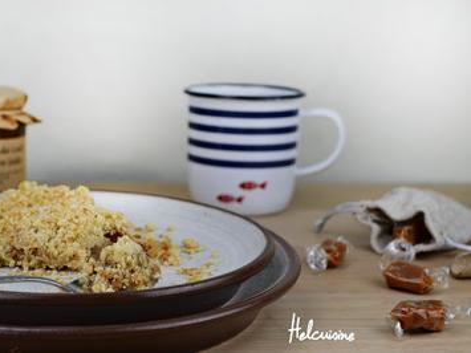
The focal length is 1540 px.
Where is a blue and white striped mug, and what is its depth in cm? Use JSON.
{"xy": [248, 145], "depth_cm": 111.3}
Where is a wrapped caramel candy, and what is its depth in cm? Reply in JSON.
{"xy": [414, 276], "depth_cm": 95.5}
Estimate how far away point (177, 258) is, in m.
0.96
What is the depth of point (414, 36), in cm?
123.5
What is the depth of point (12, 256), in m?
0.92
